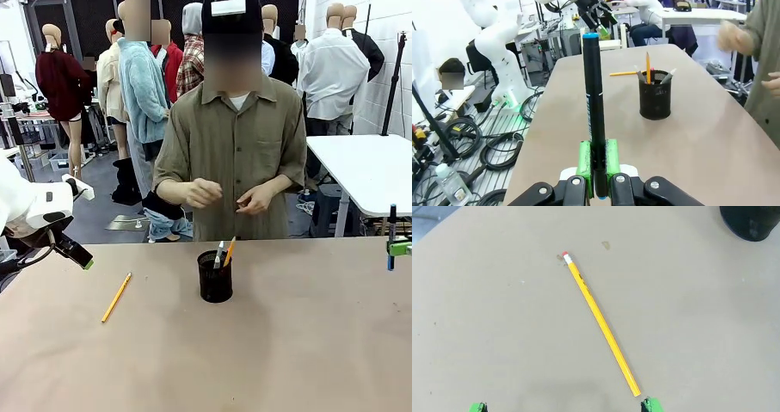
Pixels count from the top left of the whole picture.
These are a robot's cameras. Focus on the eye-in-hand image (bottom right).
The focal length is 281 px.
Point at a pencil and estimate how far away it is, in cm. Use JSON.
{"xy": [603, 322], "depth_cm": 30.6}
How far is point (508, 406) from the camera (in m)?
0.32
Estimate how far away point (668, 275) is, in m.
0.30
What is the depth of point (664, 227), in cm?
30.8
